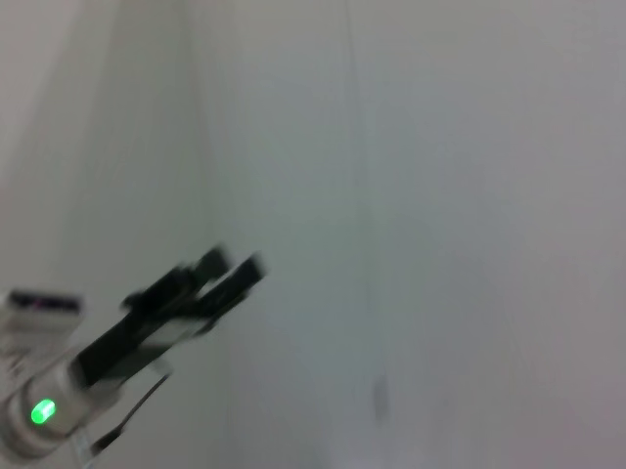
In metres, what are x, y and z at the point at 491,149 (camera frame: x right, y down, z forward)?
(0.101, -0.051, 0.351)

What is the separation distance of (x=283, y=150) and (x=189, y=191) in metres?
0.093

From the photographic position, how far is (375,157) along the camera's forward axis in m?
0.401

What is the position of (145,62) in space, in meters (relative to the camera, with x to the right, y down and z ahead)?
(-0.138, -0.138, 0.471)

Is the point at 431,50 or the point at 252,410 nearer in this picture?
the point at 431,50

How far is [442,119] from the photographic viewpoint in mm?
368

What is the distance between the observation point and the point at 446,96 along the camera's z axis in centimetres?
36.5

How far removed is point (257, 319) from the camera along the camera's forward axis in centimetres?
48.2

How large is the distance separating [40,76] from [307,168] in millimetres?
191

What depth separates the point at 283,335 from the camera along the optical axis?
46.9 centimetres

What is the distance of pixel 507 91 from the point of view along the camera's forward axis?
342mm

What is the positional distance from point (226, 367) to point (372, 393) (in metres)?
0.137

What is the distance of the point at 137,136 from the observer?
1.497ft

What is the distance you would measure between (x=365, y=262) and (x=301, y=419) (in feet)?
0.462

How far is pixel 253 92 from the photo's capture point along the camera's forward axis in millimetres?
465

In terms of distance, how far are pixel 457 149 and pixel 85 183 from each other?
0.254 meters

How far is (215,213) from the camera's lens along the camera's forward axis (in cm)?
50.1

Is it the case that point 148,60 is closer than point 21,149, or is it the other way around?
point 21,149

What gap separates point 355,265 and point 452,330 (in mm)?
83

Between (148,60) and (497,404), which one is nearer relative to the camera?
(497,404)

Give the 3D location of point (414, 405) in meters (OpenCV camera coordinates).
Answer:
(0.064, 0.115, 0.402)
